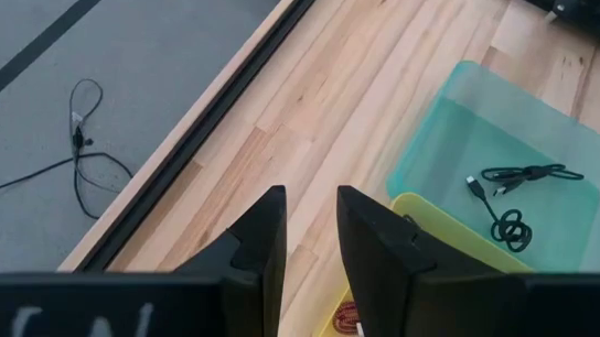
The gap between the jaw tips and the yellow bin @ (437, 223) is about thirty centimetres.
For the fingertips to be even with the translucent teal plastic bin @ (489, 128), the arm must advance thirty-five centimetres.
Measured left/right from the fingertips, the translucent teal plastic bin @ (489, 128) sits twenty-six centimetres to the right.
